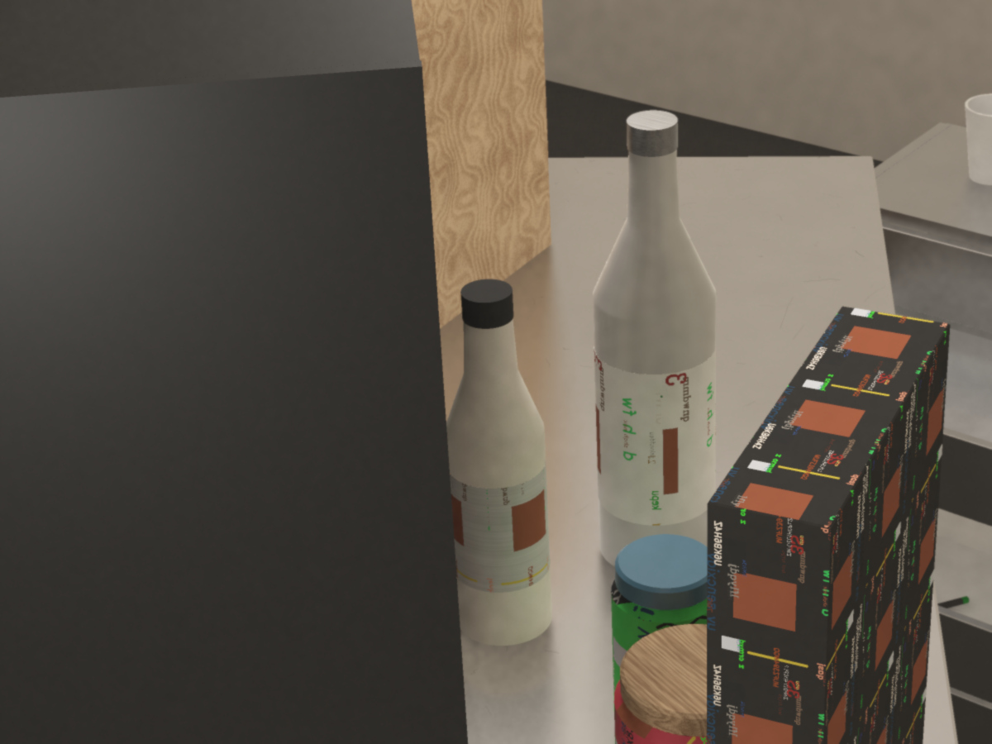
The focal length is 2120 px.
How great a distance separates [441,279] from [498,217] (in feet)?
0.289

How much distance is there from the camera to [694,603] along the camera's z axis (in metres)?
1.165

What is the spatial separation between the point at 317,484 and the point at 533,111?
855 millimetres

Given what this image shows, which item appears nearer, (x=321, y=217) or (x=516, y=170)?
(x=321, y=217)

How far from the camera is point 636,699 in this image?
110.1 centimetres

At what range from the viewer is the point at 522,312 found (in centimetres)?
169.6

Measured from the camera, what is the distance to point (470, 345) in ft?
4.040

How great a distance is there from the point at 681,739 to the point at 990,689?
1333mm

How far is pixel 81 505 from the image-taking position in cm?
91.4

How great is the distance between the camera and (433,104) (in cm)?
159.7

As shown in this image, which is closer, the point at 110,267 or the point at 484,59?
the point at 110,267

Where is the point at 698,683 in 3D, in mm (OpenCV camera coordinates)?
(106, 162, 1108)

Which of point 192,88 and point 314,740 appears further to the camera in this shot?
point 314,740

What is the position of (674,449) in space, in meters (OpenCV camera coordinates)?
(0.111, 0.048, 1.322)

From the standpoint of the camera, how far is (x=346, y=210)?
85.7 cm

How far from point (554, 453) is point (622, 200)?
0.427 meters

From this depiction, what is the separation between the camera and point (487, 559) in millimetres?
1282
